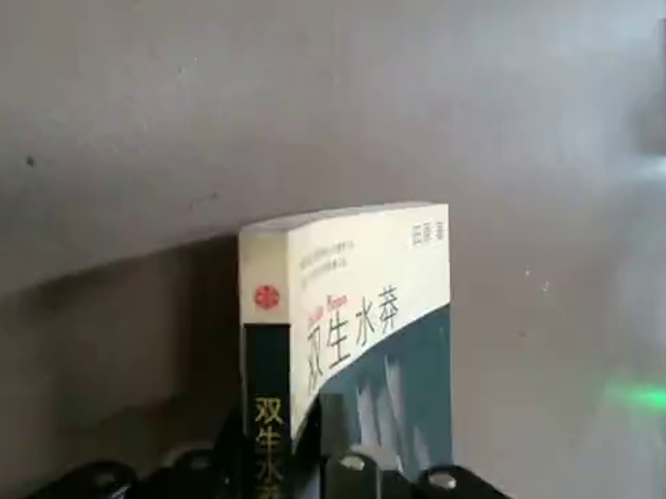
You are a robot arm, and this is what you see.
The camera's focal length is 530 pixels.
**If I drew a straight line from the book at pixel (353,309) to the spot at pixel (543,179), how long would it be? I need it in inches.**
11.8in

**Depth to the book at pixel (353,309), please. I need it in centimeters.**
17.1cm

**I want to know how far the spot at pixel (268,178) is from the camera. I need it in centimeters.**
19.1cm

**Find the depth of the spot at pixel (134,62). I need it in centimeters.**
15.0cm

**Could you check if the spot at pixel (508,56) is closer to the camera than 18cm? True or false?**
False

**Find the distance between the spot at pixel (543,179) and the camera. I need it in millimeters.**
415mm

